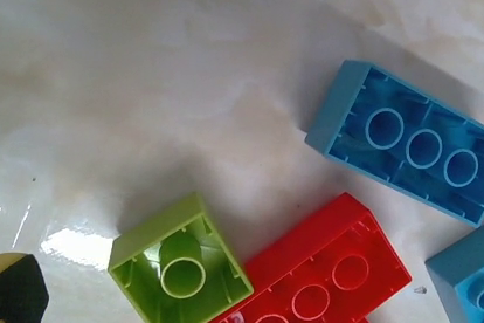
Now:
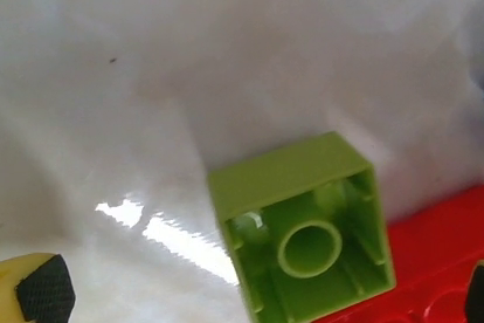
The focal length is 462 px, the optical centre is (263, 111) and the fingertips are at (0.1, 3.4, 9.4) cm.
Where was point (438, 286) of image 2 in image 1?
[298, 284]
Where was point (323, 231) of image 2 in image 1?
[190, 262]
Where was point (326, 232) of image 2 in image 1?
[192, 262]
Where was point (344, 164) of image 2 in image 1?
[185, 216]
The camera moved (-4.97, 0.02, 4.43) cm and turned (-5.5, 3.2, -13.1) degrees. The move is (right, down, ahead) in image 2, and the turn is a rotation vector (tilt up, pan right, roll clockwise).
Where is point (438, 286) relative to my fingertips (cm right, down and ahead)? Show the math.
Same point in image 1: (298, 284)
Lens distortion: small
Corrected for the turn = (298, 284) rotated by (5.5, -3.2, 13.1) degrees = (238, 236)
Parallax in x = 238 − 438 = -200 px
Pixels from centre = 238 − 263 = -25 px
Depth = (focal length × move right − pixels from centre × move ahead) ÷ parallax = (462 × (-4.97) − (-25) × 4.43) ÷ (-200) = (-2296.14 − (-110.75)) ÷ (-200) = -2185.39 ÷ (-200) = 10.9 cm
Right of the camera = (x − centre x) × depth ÷ focal length = (438 − 263) × 10.9 ÷ 462 = 4.1 cm
Down from the camera = (y − centre y) × depth ÷ focal length = (286 − 111) × 10.9 ÷ 462 = 4.1 cm
Offset = (right, down, depth) − fingertips = (4.1, 4.1, 10.9) − (0.1, 3.4, 9.4) = (4.0, 0.7, 1.5) cm
Between the fingers? maybe
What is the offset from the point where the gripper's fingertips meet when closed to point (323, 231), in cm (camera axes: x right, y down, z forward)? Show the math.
Same point in image 1: (190, 262)
Lens distortion: small
Corrected for the turn = (190, 262) rotated by (5.5, -3.2, 13.1) degrees = (139, 193)
Parallax in x = 139 − 323 = -184 px
Pixels from centre = 139 − 263 = -124 px
Depth = (focal length × move right − pixels from centre × move ahead) ÷ parallax = (462 × (-4.97) − (-124) × 4.43) ÷ (-184) = (-2296.14 − (-549.32)) ÷ (-184) = -1746.82 ÷ (-184) = 9.5 cm
Right of the camera = (x − centre x) × depth ÷ focal length = (323 − 263) × 9.5 ÷ 462 = 1.2 cm
Down from the camera = (y − centre y) × depth ÷ focal length = (231 − 111) × 9.5 ÷ 462 = 2.5 cm
Offset = (right, down, depth) − fingertips = (1.2, 2.5, 9.5) − (0.1, 3.4, 9.4) = (1.1, -0.9, 0.1) cm
Between the fingers? maybe
